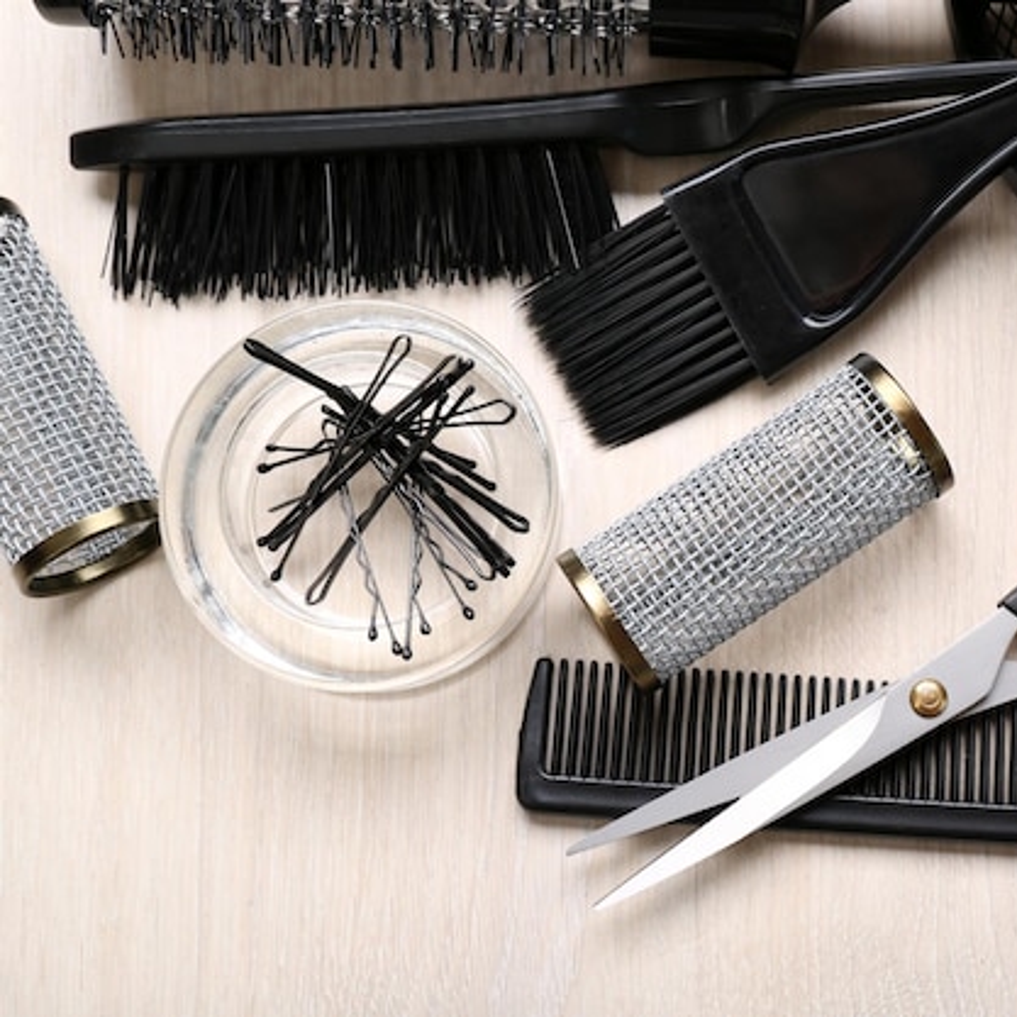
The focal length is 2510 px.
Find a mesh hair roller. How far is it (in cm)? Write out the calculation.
Location: (759, 523)
Opposite edges: (598, 625), (920, 415)
Size in the image = √((920 − 598)² + (625 − 415)²) = 384 px
Real size ≈ 6.9 cm
Depth = focal length × real size / size in the image = 2510 × 6.9 / 384 = 45.1 cm
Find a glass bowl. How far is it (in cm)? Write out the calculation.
Location: (347, 506)
Opposite edges: (167, 506), (557, 491)
Size in the image = √((557 − 167)² + (506 − 491)²) = 390 px
Real size ≈ 7.2 cm
Depth = focal length × real size / size in the image = 2510 × 7.2 / 390 = 46.3 cm
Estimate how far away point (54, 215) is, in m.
0.482
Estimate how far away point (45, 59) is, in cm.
48.5
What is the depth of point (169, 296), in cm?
48.0
